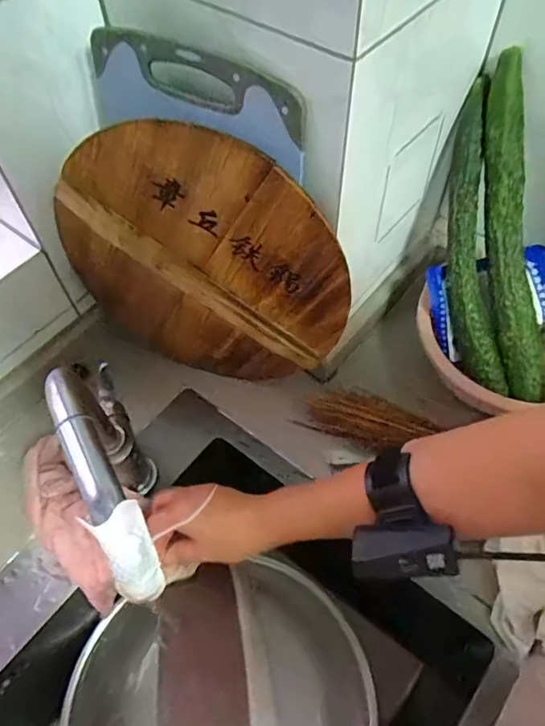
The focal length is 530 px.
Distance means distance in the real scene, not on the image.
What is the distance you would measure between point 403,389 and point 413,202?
0.217 meters

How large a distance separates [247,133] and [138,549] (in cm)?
32.9

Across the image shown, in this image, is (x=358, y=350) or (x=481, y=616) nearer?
(x=481, y=616)

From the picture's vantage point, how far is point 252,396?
2.072 feet

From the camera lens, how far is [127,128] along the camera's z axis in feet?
1.411

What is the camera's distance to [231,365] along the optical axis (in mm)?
621

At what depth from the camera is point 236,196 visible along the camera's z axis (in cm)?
44.5

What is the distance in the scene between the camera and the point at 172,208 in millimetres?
477

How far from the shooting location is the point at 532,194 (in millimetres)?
633

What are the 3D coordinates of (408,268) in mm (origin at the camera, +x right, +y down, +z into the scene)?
(175, -121, 675)

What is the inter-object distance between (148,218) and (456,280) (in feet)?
1.061

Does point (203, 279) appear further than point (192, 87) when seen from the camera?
Yes

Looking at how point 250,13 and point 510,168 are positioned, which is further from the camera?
point 510,168

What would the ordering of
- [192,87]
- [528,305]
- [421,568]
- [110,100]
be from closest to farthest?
[421,568] < [192,87] < [110,100] < [528,305]

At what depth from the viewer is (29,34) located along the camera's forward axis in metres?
0.429

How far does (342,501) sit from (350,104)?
29.6 cm

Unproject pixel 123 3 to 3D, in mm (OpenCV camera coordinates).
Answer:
(-127, -305, 446)

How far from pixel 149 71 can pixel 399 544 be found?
42.0 centimetres

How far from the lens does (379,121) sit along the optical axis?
0.426 metres

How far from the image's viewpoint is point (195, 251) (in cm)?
50.4

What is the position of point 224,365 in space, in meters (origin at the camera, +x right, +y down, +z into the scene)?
(-0.057, 0.003, 0.627)

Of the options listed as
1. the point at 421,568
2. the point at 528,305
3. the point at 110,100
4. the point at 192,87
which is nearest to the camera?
the point at 421,568

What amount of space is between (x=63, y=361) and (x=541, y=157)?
59.7cm
